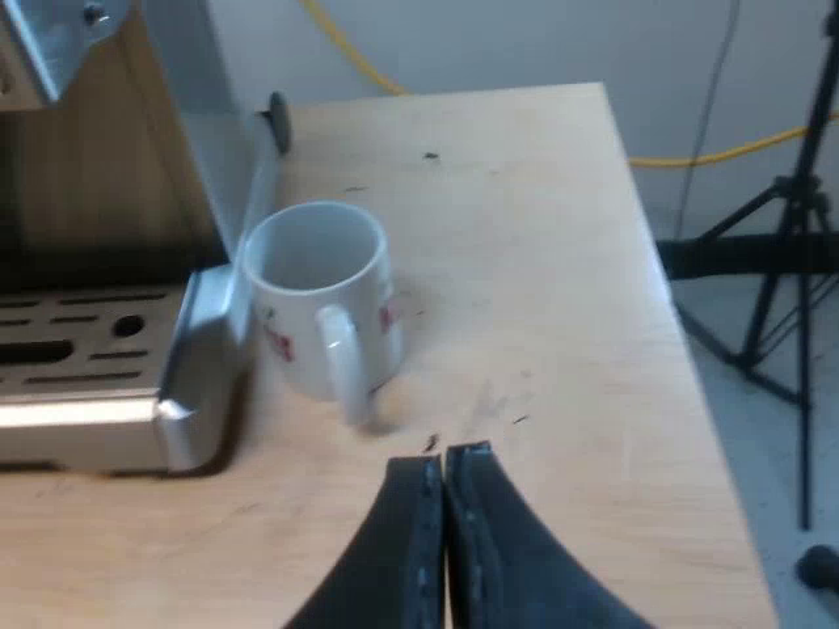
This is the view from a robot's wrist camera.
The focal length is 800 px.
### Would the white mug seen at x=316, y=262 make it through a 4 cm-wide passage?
No.

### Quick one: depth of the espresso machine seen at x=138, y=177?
Roughly 47 cm.

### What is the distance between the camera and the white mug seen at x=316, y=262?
Roughly 50 cm.

